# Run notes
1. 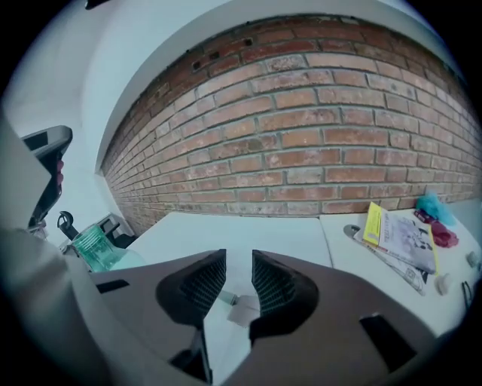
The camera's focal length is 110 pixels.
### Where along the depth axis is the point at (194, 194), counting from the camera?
52.1 cm

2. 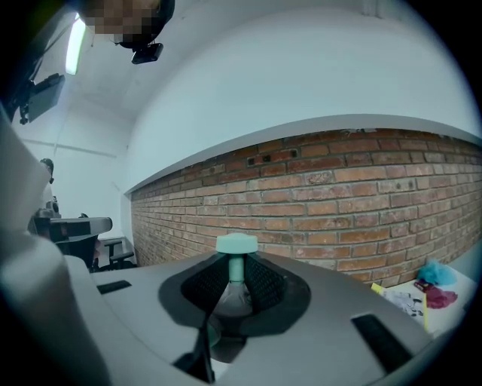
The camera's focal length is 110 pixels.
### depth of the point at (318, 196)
37.5 cm

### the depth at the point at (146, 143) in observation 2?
94.4 cm

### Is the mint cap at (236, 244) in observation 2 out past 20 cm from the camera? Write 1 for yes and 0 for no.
0

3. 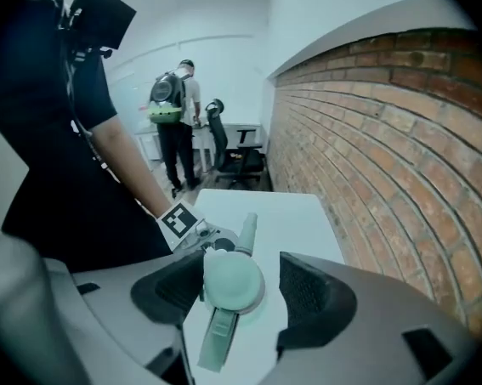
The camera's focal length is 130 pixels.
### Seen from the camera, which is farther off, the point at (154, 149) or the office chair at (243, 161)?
the point at (154, 149)

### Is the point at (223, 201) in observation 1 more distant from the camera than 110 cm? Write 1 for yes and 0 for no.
0

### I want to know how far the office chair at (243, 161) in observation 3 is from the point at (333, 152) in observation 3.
90.7 cm

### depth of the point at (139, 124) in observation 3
206.9 cm

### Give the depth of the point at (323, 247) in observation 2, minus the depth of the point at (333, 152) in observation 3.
-12.5 cm

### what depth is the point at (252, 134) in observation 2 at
38.2 cm

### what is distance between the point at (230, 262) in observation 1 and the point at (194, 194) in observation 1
35.4 cm

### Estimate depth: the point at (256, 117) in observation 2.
36.0 cm

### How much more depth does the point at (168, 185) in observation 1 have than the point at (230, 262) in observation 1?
27.5 cm

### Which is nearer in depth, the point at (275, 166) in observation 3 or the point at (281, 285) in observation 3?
the point at (281, 285) in observation 3

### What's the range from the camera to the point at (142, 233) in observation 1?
129.8 cm

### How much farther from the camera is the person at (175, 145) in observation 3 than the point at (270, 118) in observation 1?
110.4 cm

